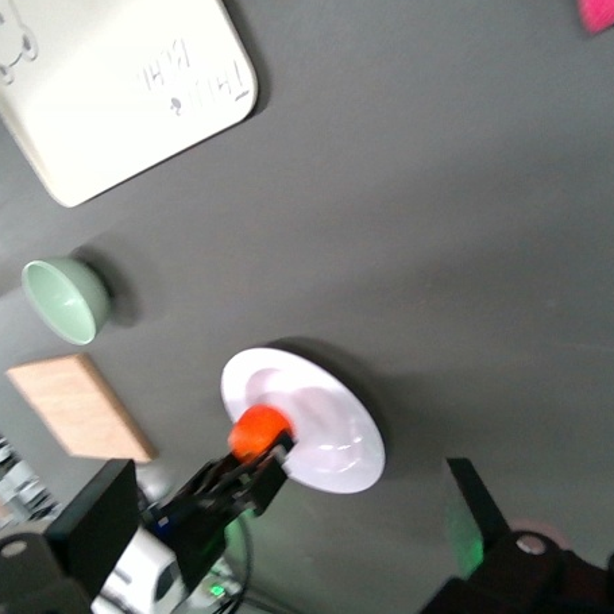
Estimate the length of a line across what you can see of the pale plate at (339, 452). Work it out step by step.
True size ≈ 21.5 cm
Edges: (238, 353), (371, 484)
Size in the image = √((371 − 238)² + (484 − 353)²) = 187 px
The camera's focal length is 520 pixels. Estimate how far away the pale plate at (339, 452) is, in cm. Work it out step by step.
Depth = focal length × true size ÷ size in the image = 520 × 21.5 ÷ 187 = 59.8 cm
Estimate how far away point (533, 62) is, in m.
0.33
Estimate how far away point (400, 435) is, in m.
0.58
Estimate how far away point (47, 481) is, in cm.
142.2
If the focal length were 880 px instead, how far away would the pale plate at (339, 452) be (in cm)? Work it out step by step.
Depth = focal length × true size ÷ size in the image = 880 × 21.5 ÷ 187 = 101.2 cm
